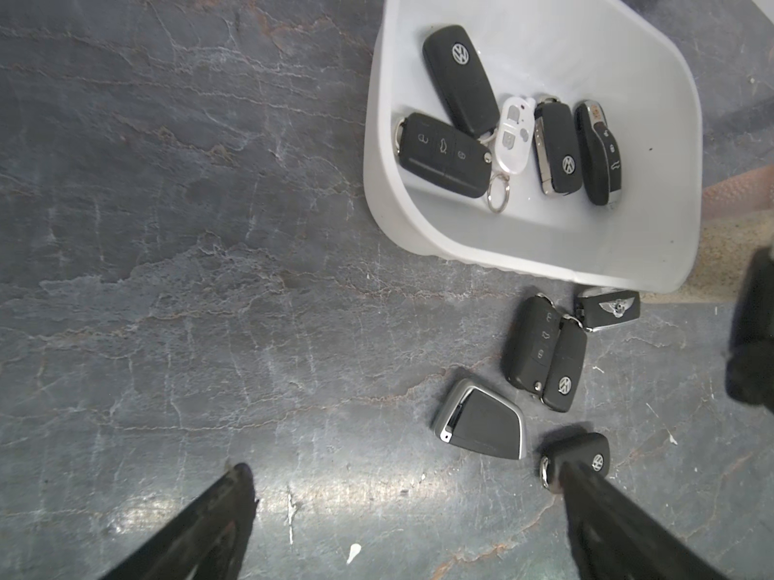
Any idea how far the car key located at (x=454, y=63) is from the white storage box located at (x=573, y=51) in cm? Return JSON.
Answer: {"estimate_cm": 9.4}
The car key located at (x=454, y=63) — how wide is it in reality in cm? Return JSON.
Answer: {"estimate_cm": 3.5}
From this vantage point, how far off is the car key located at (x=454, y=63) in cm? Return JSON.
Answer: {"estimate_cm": 20.3}
